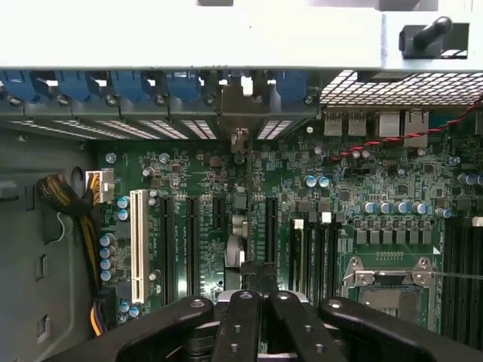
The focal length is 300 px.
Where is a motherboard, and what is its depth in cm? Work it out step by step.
Location: (351, 226)
Endpoints: (102, 216), (446, 224)
Apparent size = sqrt((446 - 102)**2 + (224 - 216)**2) = 344 px
Actual size ~ 27.4 cm
Depth = focal length * actual size / apparent size = 300 * 27.4 / 344 = 23.9 cm
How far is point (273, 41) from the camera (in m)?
0.082
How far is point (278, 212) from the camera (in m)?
0.228
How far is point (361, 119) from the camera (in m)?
0.215
